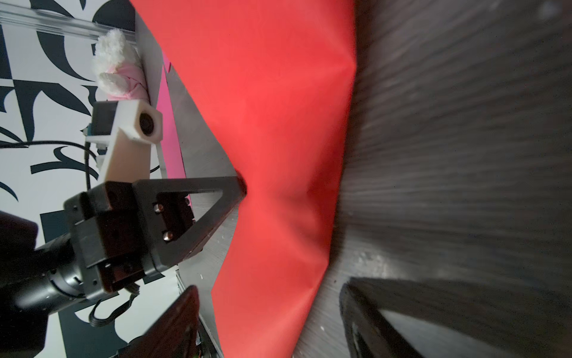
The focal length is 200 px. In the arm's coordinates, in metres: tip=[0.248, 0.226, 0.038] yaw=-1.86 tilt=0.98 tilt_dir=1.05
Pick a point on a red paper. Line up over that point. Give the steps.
Red paper: at (263, 58)
Spot straight below the gripper: (316, 273)
Error right in the image ~ -0.018 m
Error up in the image ~ 0.098 m
Image right, in the arm's axes = (cos(yaw), sin(yaw)) = (cos(-1.86), sin(-1.86)) = (-0.285, -0.958)
Image up, in the arm's axes = (-sin(yaw), cos(yaw)) = (0.958, -0.285)
Move = error right * image right + error up * image up = -0.018 * (-0.285, -0.958) + 0.098 * (0.958, -0.285) = (0.099, -0.011) m
Target = tip + move = (0.248, 0.226) + (0.099, -0.011) = (0.347, 0.215) m
Length of the move = sqrt(0.099**2 + (-0.011)**2) = 0.100 m
Lined up before the move (within 0.02 m)? 0.100 >= 0.02, so no
